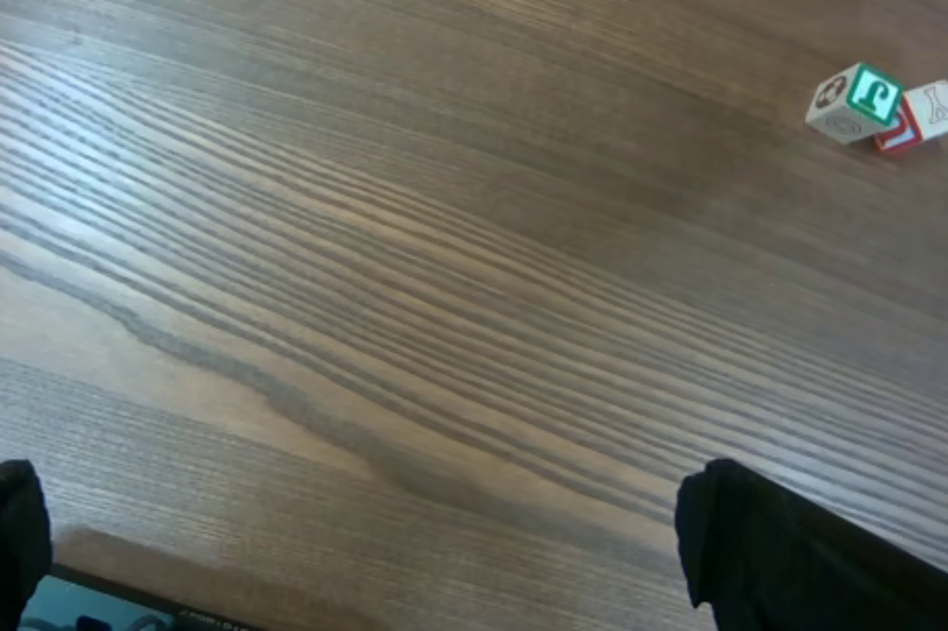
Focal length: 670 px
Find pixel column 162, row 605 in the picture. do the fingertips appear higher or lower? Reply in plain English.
In the picture, the fingertips appear higher than pixel column 162, row 605.

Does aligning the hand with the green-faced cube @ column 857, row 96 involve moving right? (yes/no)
yes

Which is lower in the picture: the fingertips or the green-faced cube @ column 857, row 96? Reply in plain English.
The fingertips are lower in the picture.

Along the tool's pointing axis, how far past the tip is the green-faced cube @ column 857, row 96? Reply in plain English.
Only counting the approach direction, the green-faced cube @ column 857, row 96 is forward of the fingertip plane by 30 cm.

